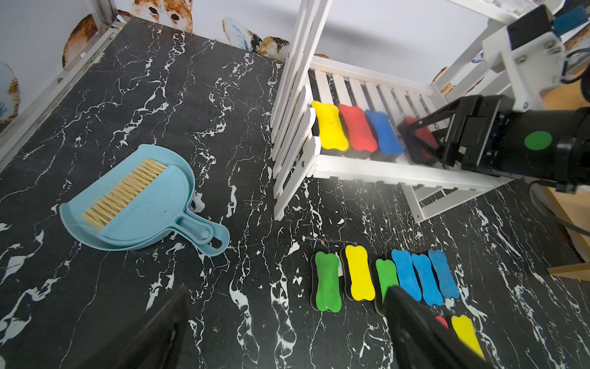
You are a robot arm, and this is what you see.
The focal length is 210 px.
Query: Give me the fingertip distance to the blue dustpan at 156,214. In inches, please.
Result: about 9.5 in
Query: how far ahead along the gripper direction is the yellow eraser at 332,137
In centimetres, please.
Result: about 16.6 cm
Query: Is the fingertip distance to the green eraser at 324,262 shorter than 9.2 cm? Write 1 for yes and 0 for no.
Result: 0
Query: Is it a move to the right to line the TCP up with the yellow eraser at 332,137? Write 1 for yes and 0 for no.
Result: 1
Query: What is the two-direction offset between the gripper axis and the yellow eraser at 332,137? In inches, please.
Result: right: 2.0 in / up: 0.9 in
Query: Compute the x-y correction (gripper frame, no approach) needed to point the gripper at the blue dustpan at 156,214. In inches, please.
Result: left: 6.7 in / down: 2.7 in
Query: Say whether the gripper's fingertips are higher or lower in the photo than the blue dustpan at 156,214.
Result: lower
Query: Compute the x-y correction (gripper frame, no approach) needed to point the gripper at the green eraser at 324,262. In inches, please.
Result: right: 2.1 in / down: 5.7 in
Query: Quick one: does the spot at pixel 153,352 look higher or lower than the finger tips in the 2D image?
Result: lower
